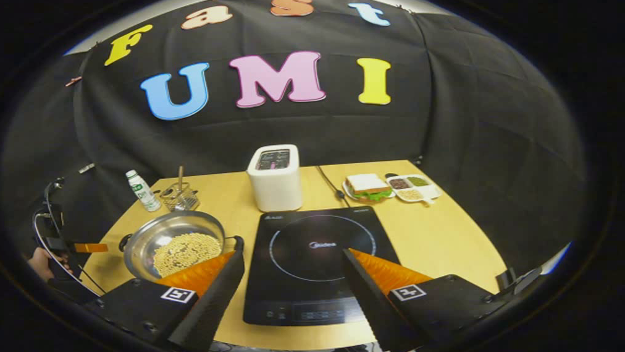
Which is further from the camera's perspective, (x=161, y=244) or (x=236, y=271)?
(x=161, y=244)

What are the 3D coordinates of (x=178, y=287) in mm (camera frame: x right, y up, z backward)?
(-74, -71, -64)

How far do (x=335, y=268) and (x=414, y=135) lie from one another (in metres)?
0.885

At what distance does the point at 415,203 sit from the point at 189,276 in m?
0.561

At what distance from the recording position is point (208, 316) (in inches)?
2.08

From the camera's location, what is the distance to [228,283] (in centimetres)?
9.4

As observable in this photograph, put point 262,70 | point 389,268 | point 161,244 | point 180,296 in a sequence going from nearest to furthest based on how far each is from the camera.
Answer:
point 180,296 → point 389,268 → point 161,244 → point 262,70

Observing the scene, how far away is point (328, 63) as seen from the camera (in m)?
0.626

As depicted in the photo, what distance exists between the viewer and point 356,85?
2.280 ft

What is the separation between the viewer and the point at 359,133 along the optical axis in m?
0.831

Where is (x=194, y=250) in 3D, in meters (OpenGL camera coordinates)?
(-0.272, -0.195, -0.337)

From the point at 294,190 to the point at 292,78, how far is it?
0.519 meters

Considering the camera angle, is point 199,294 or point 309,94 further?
point 309,94

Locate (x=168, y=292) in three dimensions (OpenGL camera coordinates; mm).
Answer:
(-70, -65, -51)

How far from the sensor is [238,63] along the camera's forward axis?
0.568m

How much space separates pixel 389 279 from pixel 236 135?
815 millimetres

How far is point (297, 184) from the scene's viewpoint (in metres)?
0.473

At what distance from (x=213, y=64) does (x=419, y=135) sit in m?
1.072

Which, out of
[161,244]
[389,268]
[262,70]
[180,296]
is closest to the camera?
[180,296]

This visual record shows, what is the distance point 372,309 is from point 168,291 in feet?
0.366

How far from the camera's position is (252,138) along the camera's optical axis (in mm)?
777

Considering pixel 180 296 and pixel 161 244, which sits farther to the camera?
pixel 161 244

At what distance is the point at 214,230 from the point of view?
0.386m
